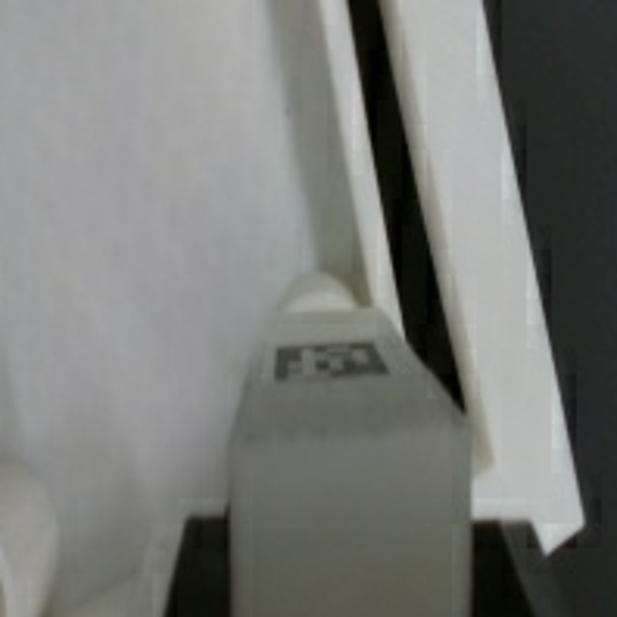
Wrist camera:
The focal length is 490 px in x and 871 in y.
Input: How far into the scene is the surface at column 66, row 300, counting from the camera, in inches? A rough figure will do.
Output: 7 in
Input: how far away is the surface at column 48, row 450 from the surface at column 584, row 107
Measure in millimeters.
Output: 191 mm
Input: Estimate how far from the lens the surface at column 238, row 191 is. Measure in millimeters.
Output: 163 mm
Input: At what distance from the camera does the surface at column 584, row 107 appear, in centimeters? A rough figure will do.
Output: 16 cm
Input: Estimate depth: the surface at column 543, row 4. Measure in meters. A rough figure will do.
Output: 0.16 m
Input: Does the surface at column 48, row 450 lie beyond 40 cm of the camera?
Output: no
